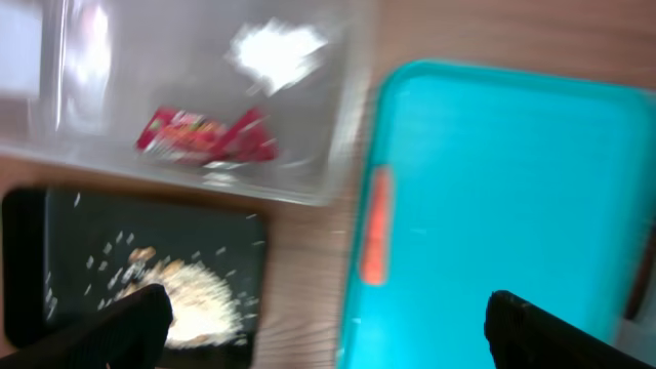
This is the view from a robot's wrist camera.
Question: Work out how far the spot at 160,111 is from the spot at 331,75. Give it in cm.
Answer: 18.0

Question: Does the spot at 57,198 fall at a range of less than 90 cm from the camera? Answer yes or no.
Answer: yes

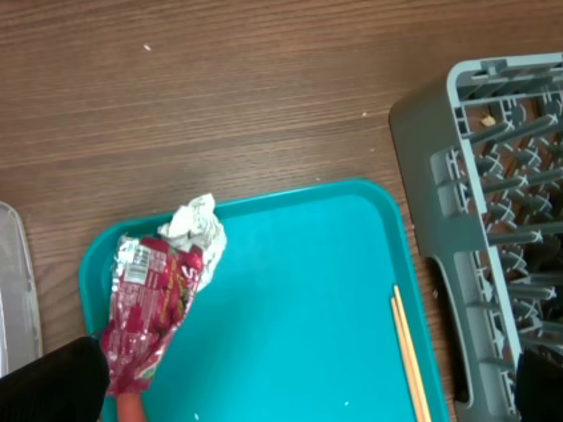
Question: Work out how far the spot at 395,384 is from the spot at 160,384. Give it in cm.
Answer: 22.6

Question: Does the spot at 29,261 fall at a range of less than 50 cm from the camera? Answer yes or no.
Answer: yes

